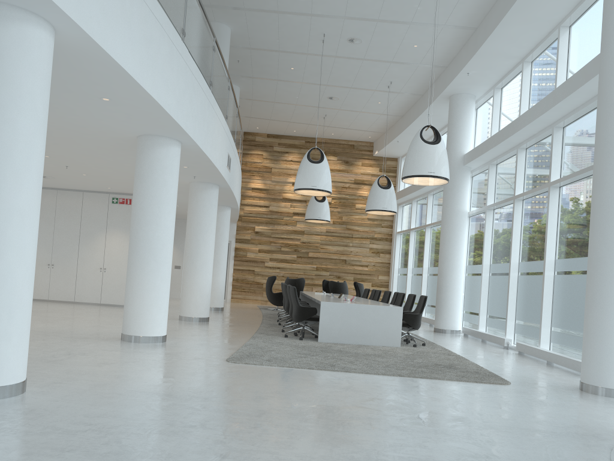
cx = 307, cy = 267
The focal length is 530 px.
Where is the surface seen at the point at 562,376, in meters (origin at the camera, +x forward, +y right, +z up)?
(7.64, 3.67, -1.56)

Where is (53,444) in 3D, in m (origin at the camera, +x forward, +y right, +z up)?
(3.26, -1.55, -1.08)

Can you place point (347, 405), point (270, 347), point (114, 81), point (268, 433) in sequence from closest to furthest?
1. point (268, 433)
2. point (347, 405)
3. point (114, 81)
4. point (270, 347)

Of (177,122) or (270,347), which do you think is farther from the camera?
(270,347)

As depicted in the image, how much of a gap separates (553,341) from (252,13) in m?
8.96

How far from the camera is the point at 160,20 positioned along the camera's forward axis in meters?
6.25

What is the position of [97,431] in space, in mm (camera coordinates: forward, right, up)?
(3578, -1410, -1102)

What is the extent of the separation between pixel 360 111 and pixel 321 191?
6660 millimetres

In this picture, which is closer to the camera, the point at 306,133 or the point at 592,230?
the point at 592,230

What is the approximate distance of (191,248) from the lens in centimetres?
1177

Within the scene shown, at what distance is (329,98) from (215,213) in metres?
6.50

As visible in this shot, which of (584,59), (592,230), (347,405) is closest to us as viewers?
(347,405)

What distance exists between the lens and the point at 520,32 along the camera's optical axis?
10228mm

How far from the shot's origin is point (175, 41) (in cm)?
684

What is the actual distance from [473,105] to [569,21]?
4156mm

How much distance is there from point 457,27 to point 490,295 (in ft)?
19.8

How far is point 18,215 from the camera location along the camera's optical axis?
168 inches

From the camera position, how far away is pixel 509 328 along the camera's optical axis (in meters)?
11.2

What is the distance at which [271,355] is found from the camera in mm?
7487

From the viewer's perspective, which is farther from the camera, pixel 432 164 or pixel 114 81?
pixel 432 164

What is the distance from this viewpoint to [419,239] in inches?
734

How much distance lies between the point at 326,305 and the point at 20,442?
21.8ft

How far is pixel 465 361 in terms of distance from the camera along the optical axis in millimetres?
8386
